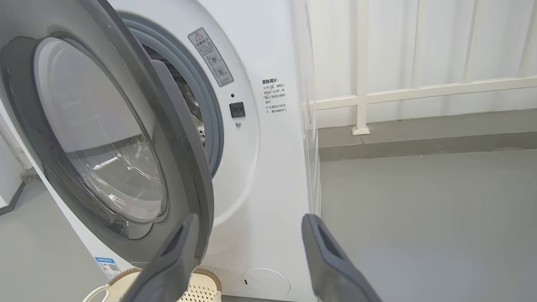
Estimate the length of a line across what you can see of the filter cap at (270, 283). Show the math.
True span ≈ 10.0 cm
Edge pixels: (243, 279), (290, 286)
Span in the image = √((290 - 243)² + (286 - 279)²) = 48 px
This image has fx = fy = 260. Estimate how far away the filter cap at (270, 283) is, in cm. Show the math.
Depth = focal length × true span / span in the image = 260 × 10.0 / 48 = 54.2 cm
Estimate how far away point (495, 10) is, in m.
0.803
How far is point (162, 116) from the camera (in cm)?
22.1
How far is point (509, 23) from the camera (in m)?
0.810
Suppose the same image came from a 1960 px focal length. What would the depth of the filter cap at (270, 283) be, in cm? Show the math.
Depth = focal length × true span / span in the image = 1960 × 10.0 / 48 = 408.3 cm
